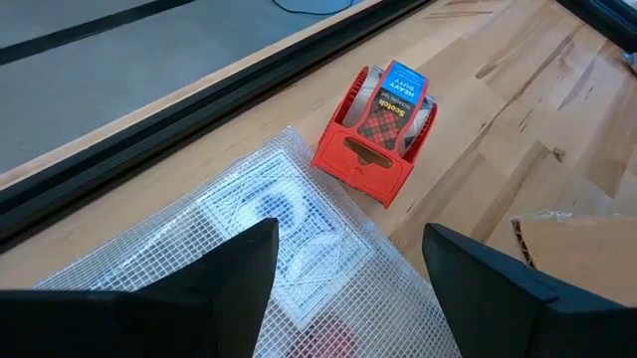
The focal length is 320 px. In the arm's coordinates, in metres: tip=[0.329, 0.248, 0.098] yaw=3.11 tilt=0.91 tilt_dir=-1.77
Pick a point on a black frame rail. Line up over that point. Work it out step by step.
Black frame rail: pixel (43, 198)
Spot straight below the gripper: (307, 293)
Offset right in the image ≈ -0.148 m
Offset up in the image ≈ 0.041 m
Image right, in the arm's axes = (cos(yaw), sin(yaw)) = (cos(3.11), sin(3.11)) = (-1.000, 0.032)
Image up, in the arm's axes = (-sin(yaw), cos(yaw)) = (-0.032, -1.000)
Move = offset right · image right + offset up · image up = -0.148 · (-1.000, 0.032) + 0.041 · (-0.032, -1.000) = (0.147, -0.046) m
New position = tip + move = (0.329, 0.248) + (0.147, -0.046) = (0.476, 0.202) m
Length of the move = √(0.147² + (-0.046)²) = 0.154 m
Lined up before moving (within 0.02 m)? 0.154 ≥ 0.02, so no
